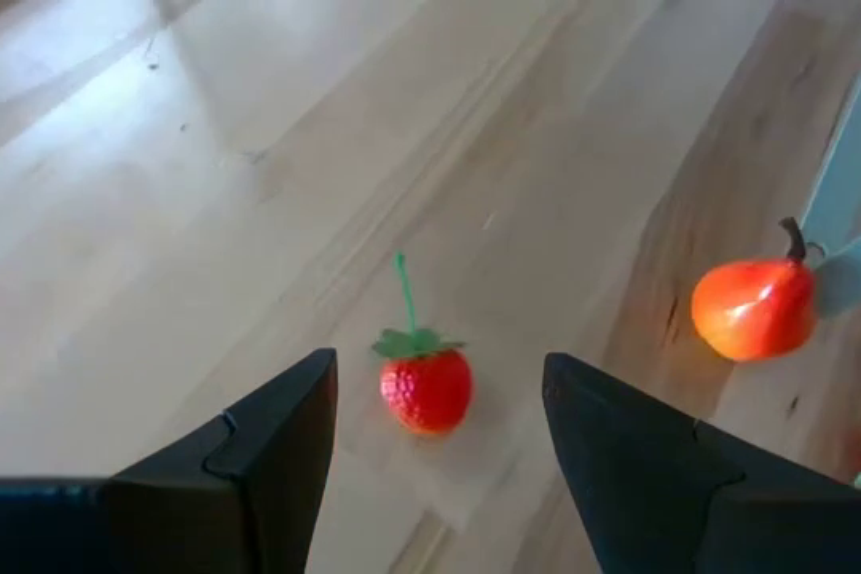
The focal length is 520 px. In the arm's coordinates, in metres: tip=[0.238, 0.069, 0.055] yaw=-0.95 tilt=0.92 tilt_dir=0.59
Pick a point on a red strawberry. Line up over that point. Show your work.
Red strawberry: at (426, 388)
Spot straight below the gripper: (420, 446)
Error right in the image ~ 0.002 m
Error up in the image ~ 0.012 m
Image right, in the arm's axes = (cos(yaw), sin(yaw)) = (cos(-0.95), sin(-0.95)) = (0.582, -0.813)
Image up, in the arm's axes = (-sin(yaw), cos(yaw)) = (0.813, 0.582)
Move = error right * image right + error up * image up = 0.002 * (0.582, -0.813) + 0.012 * (0.813, 0.582) = (0.011, 0.005) m
Goal = tip + move = (0.238, 0.069) + (0.011, 0.005) = (0.249, 0.074) m
Length of the move = sqrt(0.011**2 + 0.005**2) = 0.012 m
Lined up before moving (within 0.02 m)? 0.012 < 0.02, so yes
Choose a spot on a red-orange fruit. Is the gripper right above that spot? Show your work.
Red-orange fruit: at (753, 308)
Spot straight below the gripper: (420, 446)
Error right in the image ~ 0.094 m
Error up in the image ~ 0.032 m
Image right, in the arm's axes = (cos(yaw), sin(yaw)) = (cos(-0.95), sin(-0.95)) = (0.582, -0.813)
Image up, in the arm's axes = (-sin(yaw), cos(yaw)) = (0.813, 0.582)
Move = error right * image right + error up * image up = 0.094 * (0.582, -0.813) + 0.032 * (0.813, 0.582) = (0.081, -0.058) m
Goal = tip + move = (0.238, 0.069) + (0.081, -0.058) = (0.319, 0.011) m
Length of the move = sqrt(0.081**2 + (-0.058)**2) = 0.100 m
Lined up (within 0.02 m)? 0.100 >= 0.02, so no
